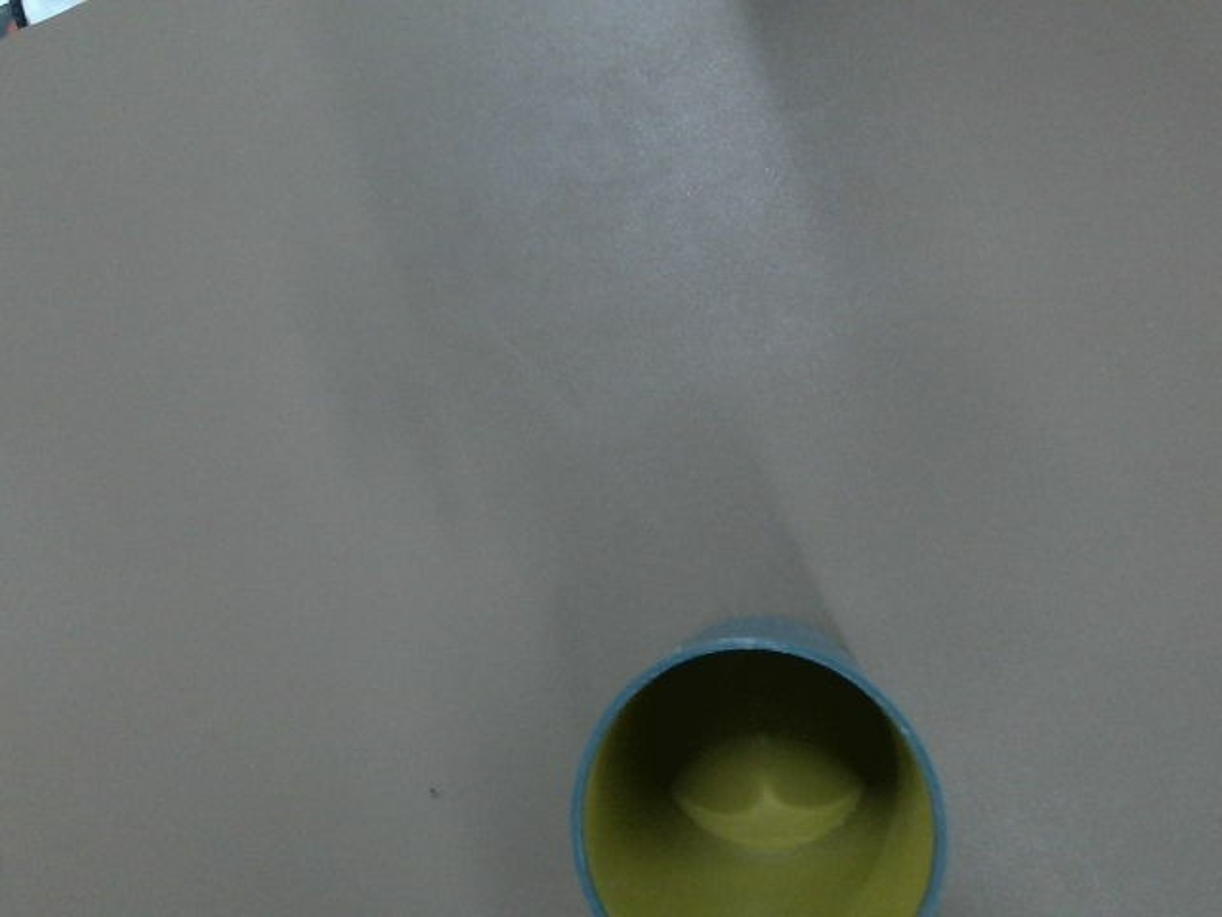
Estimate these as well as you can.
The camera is 300 mm above the table.
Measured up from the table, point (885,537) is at 0 mm.
